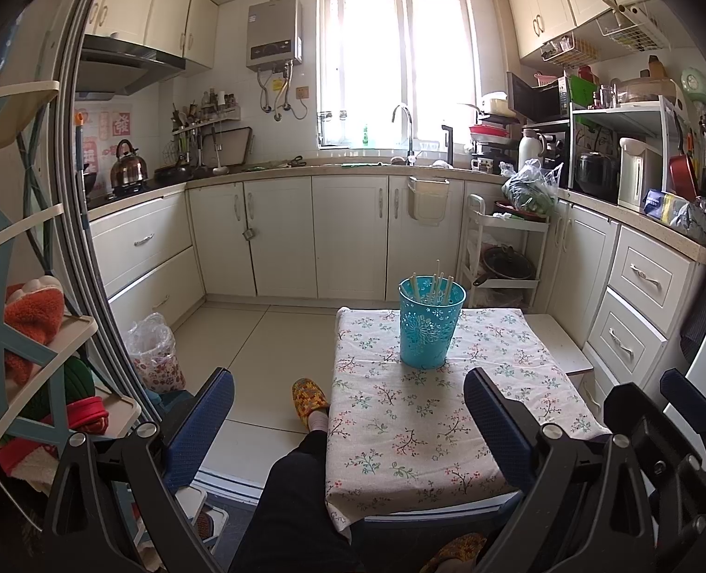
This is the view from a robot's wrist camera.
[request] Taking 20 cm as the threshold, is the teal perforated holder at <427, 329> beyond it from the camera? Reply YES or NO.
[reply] YES
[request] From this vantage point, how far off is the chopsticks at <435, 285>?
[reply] 58.2 cm
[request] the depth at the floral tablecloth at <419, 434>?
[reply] 40.7 cm
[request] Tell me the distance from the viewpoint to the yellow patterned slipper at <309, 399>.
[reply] 89.3 cm
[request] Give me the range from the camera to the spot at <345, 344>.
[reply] 63.3 cm
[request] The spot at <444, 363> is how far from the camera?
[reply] 56.9 cm
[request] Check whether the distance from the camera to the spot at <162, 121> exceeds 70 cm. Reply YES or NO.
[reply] YES
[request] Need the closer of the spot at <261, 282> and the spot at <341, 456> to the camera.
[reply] The spot at <341, 456>
